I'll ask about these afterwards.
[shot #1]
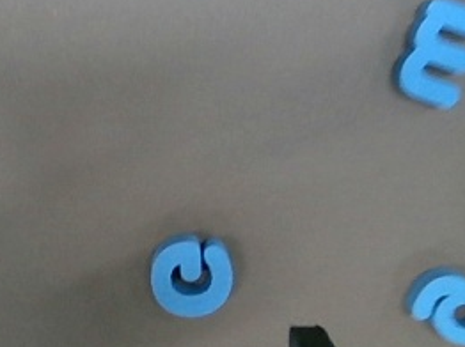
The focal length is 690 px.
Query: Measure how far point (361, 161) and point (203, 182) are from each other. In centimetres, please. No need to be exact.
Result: 6 centimeters.
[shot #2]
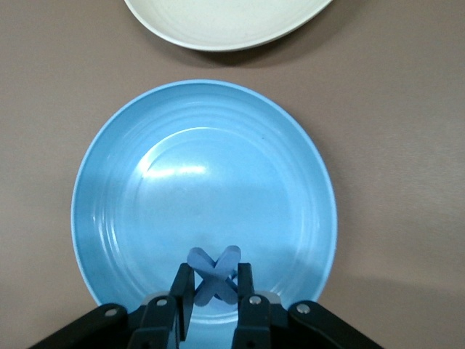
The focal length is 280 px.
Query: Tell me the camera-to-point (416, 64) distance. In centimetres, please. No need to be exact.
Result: 20 centimeters.
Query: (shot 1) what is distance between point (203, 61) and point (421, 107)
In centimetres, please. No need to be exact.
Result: 8 centimeters.
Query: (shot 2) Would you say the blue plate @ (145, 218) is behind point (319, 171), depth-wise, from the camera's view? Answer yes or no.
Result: Yes.
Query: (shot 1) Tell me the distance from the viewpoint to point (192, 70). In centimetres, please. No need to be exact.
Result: 25 centimeters.
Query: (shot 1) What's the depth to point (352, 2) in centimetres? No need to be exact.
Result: 25 centimeters.
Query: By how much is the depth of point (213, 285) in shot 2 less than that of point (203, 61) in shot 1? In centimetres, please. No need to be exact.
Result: 11 centimeters.
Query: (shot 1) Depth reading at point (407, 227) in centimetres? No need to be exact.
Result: 28 centimeters.
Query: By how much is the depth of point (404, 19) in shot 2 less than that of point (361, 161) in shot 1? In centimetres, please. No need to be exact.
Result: 7 centimeters.
